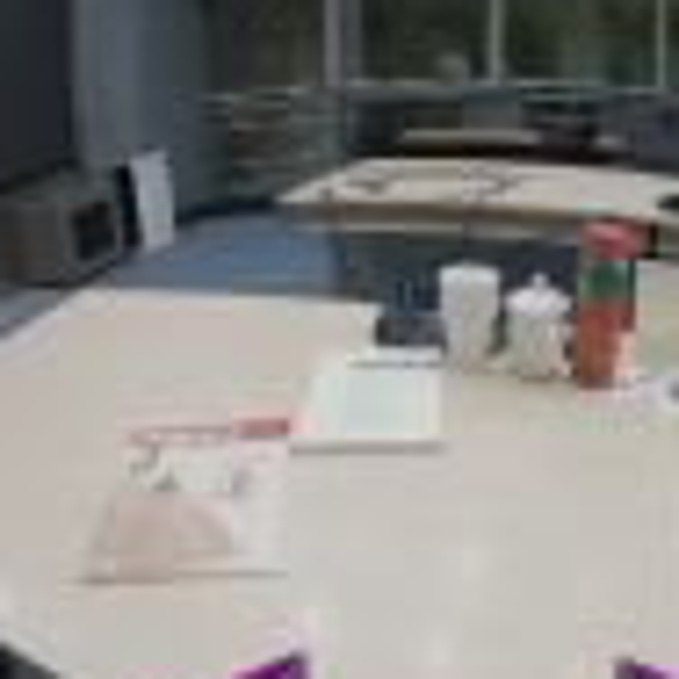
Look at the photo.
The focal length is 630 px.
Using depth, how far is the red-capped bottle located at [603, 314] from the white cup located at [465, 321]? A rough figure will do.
Approximately 0.19 metres.
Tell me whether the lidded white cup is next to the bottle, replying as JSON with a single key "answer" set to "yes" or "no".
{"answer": "yes"}
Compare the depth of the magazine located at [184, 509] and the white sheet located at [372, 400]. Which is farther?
The white sheet.
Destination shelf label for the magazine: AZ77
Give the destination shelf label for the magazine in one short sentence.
The destination shelf label for the magazine is AZ77.
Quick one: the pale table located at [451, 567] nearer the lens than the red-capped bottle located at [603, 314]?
Yep.
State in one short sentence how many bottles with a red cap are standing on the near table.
There is one bottle with a red cap on the near table.
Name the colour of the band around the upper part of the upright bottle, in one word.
Green
